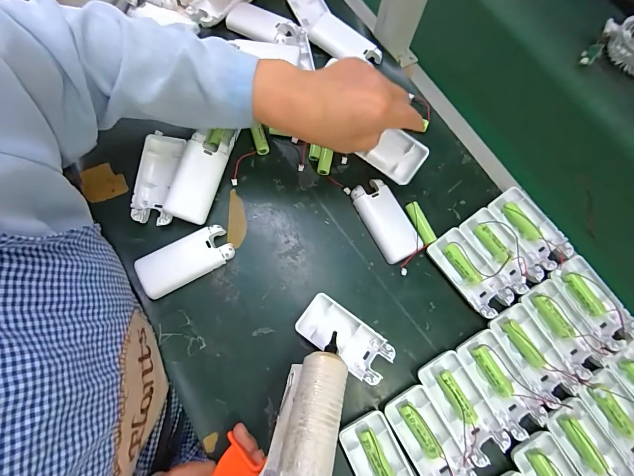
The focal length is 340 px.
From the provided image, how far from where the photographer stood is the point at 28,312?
0.616 ft

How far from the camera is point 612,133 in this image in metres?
0.460

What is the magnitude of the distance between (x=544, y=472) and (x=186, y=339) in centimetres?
35.0

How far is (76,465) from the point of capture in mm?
194

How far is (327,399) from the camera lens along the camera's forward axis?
0.267 meters

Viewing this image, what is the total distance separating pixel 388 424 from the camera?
0.310 metres

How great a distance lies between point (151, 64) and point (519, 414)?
456mm

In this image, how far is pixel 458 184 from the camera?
0.401 m

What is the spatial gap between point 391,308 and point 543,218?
0.201m

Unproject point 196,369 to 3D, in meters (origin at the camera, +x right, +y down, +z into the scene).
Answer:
(-0.117, 0.127, 0.328)

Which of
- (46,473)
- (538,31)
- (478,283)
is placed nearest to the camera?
(46,473)

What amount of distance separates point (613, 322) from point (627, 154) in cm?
24.5

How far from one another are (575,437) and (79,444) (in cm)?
40.1

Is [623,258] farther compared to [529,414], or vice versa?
[623,258]

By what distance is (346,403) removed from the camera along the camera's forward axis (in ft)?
1.078

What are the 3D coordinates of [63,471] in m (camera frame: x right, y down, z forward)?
(-0.139, 0.128, 0.186)

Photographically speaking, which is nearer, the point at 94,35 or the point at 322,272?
the point at 94,35

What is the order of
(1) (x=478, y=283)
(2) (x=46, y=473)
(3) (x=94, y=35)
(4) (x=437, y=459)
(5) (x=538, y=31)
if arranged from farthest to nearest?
1. (5) (x=538, y=31)
2. (1) (x=478, y=283)
3. (4) (x=437, y=459)
4. (3) (x=94, y=35)
5. (2) (x=46, y=473)

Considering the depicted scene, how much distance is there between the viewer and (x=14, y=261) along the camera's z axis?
0.600ft

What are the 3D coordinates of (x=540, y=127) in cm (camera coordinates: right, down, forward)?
(30.5, -15.0, 46.1)

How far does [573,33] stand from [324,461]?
24.97 inches

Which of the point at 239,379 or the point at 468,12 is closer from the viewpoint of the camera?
the point at 239,379

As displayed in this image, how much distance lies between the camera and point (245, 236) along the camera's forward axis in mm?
369
